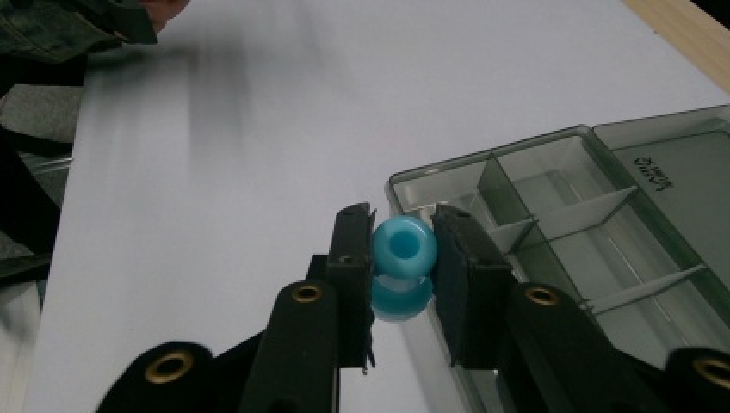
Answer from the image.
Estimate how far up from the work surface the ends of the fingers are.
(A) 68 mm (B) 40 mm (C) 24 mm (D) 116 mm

D

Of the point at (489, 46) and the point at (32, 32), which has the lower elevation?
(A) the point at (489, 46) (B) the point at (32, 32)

A

